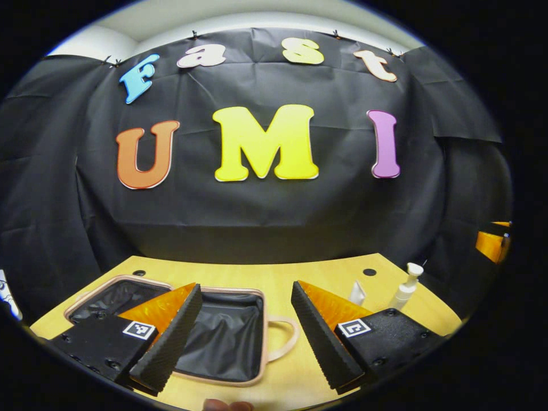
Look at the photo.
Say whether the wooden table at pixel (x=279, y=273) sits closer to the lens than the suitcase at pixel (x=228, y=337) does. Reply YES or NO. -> NO.
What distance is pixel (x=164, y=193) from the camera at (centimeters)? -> 54.0 cm.
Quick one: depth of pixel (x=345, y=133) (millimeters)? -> 550 mm.
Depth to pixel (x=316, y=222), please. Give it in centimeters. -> 59.2 cm.
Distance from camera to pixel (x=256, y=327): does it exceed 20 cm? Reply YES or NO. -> YES.
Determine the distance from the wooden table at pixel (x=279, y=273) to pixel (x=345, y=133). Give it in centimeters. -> 57.5 cm.
